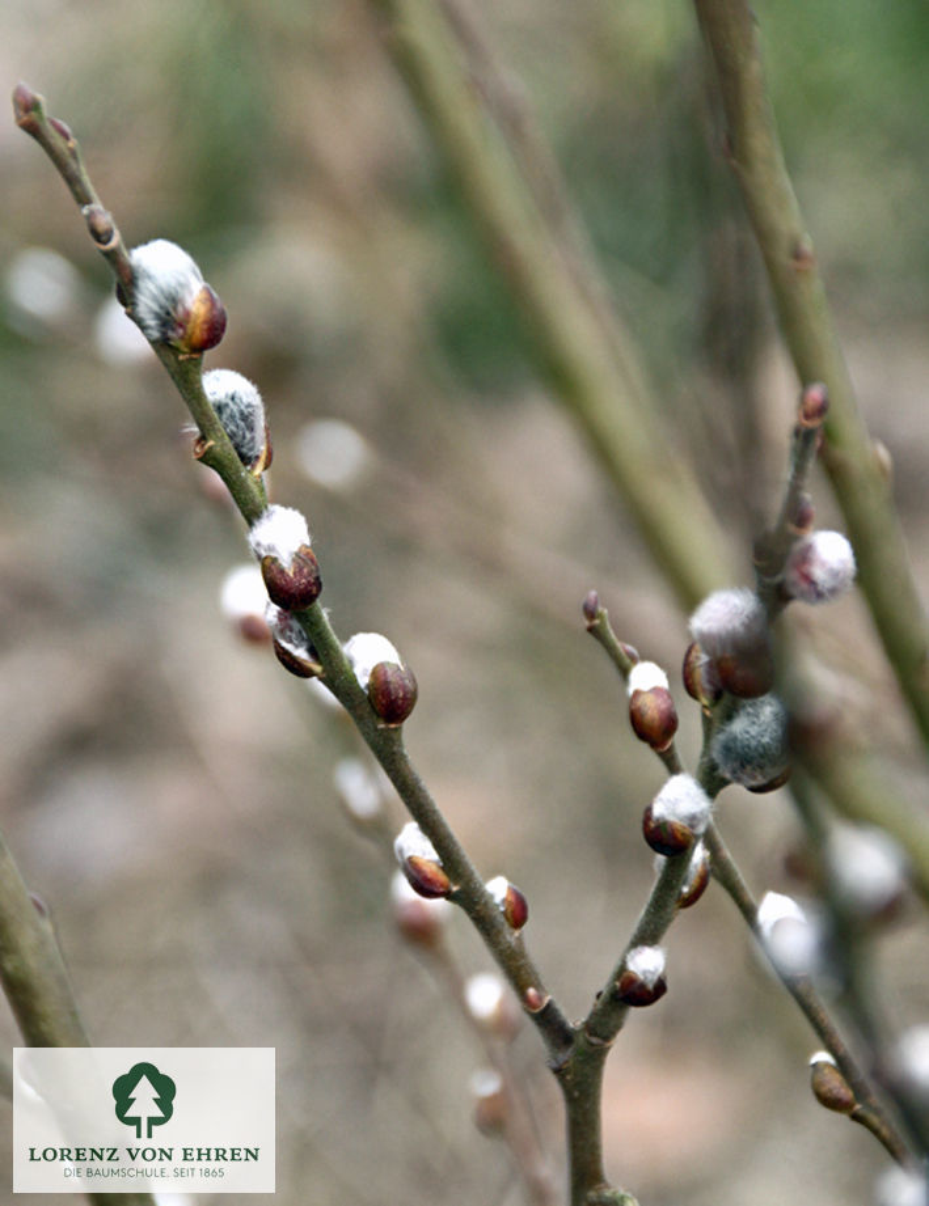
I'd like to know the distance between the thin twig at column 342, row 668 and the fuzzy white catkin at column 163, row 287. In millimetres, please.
50
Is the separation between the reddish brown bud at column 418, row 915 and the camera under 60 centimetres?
yes
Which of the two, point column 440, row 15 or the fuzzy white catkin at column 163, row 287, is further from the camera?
point column 440, row 15
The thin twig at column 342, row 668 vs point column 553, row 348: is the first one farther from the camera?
no
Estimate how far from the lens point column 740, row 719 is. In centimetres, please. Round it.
22
